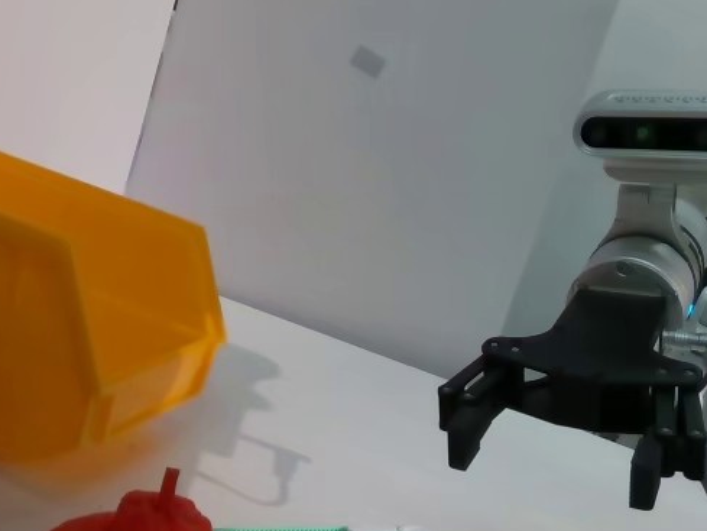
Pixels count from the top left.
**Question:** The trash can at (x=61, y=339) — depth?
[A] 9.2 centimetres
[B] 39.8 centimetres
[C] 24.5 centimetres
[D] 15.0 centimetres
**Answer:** B

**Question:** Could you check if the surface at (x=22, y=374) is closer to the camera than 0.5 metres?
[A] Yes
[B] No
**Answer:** A

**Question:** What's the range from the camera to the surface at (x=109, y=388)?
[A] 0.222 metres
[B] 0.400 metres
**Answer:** B

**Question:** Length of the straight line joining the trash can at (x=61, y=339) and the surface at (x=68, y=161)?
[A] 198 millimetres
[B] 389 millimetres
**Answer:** B

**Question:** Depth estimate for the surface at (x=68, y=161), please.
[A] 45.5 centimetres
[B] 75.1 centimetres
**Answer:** B

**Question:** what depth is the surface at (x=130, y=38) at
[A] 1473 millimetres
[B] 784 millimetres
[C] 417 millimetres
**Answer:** B

